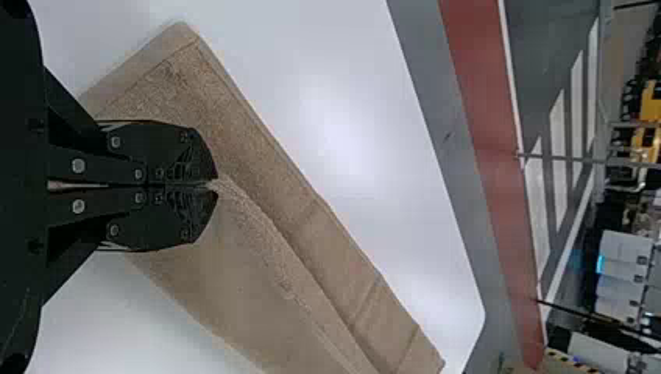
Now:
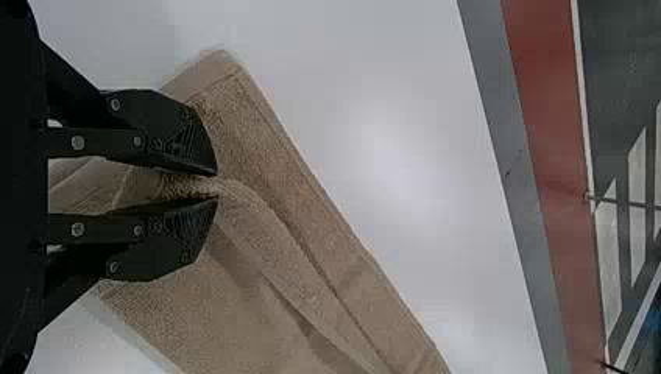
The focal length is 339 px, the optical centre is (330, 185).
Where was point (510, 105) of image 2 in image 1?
[445, 72]
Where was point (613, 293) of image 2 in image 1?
[542, 239]
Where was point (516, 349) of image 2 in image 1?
[452, 277]
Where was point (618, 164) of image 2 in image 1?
[541, 122]
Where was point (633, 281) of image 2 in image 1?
[558, 227]
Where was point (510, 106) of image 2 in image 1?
[446, 73]
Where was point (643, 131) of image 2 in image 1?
[560, 93]
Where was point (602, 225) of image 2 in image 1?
[531, 179]
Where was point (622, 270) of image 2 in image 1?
[549, 219]
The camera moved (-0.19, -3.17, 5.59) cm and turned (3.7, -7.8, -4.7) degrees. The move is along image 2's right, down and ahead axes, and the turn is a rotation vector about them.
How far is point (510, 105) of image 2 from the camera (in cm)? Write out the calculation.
Same point in image 1: (445, 72)
Lens distortion: small
With the camera's turn undone = (445, 72) rotated by (-3.7, 7.8, 4.7) degrees = (505, 102)
Parallax in x = 505 - 510 = -5 px, too small to triangulate
Depth ~ 202.8 cm
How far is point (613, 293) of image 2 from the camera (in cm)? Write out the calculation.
Same point in image 1: (542, 239)
Lens distortion: small
With the camera's turn undone = (542, 239) rotated by (-3.7, 7.8, 4.7) degrees = (610, 290)
Parallax in x = 610 - 613 = -3 px, too small to triangulate
Depth ~ 418.4 cm
